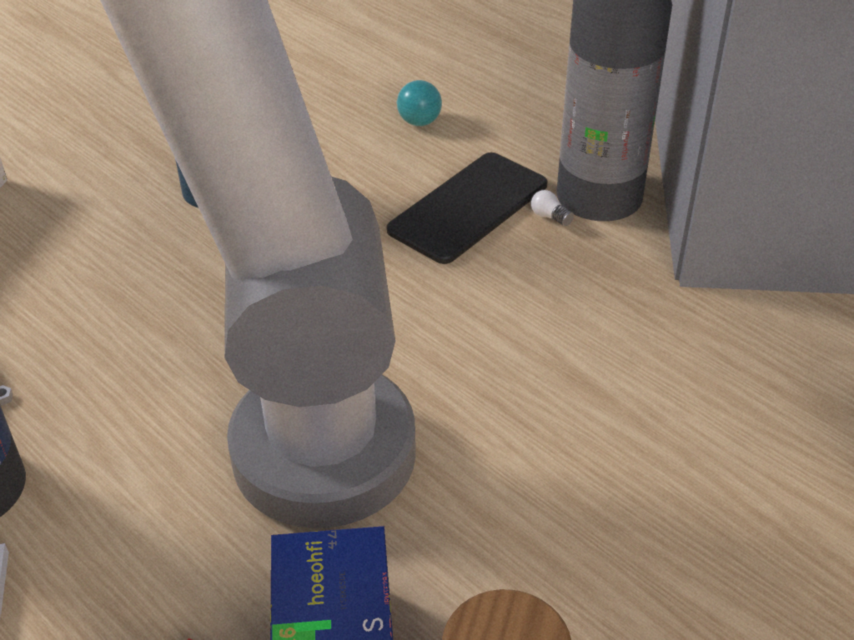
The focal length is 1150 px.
viewer distance to the phone at <466, 207> ... 0.992 metres
the ball at <419, 102> rearward offset from the spot at <473, 382> ... 0.211 metres
farther from viewpoint the bulb at <550, 207> vs the spot at <543, 604> ... the bulb at <550, 207>
farther from lens, the spot at <9, 42> or the spot at <248, 478> ... the spot at <9, 42>
measured depth of the spot at <102, 121> ... 1.107 metres
distance from camera to the spot at <336, 575> ... 0.652 metres
the spot at <317, 412> camera depth ... 0.718 metres
